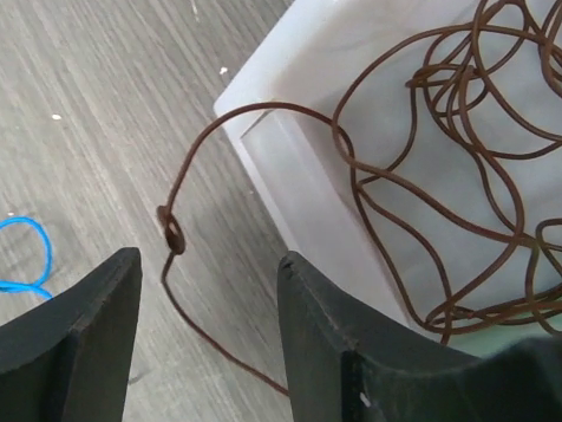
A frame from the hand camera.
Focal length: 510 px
What distance separates the white bin at x=312, y=162 from the camera in metres?
0.149
How far must the arm move sideways so the gripper is aligned with the white bin at x=312, y=162 in metres? Positive means right.
+0.031
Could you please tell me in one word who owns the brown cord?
Unknown
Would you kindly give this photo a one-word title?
Tangled
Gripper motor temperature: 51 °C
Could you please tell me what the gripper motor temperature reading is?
It's 51 °C.
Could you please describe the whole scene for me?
A long brown cord lies tangled in a white container and loops over its edge, with a small knot in the part hanging outside. The surface below is greyish and wood-grained, with a bit of bright blue cord at the left. Two dark gripper fingers reach in from the bottom of the view.
